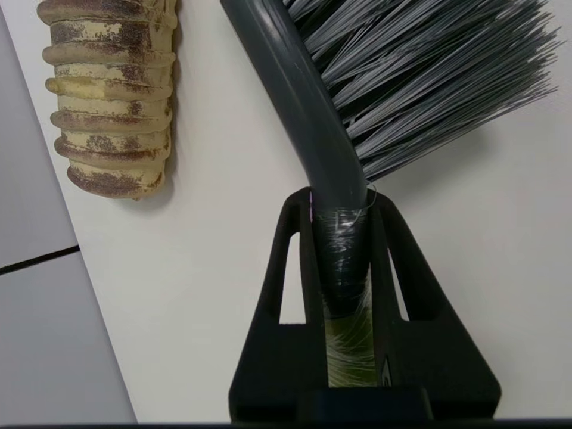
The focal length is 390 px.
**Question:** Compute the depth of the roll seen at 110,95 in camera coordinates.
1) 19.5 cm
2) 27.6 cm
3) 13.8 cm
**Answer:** 1)

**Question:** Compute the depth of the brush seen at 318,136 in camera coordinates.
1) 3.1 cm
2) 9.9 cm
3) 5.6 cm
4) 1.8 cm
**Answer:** 2)

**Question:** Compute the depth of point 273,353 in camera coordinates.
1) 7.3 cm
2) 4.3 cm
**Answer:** 1)

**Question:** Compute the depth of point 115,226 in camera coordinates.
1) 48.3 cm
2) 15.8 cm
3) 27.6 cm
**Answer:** 3)

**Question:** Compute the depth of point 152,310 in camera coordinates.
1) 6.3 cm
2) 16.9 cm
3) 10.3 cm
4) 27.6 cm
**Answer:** 4)

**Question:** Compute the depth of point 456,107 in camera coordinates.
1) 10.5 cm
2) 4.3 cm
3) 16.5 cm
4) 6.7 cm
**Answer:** 1)

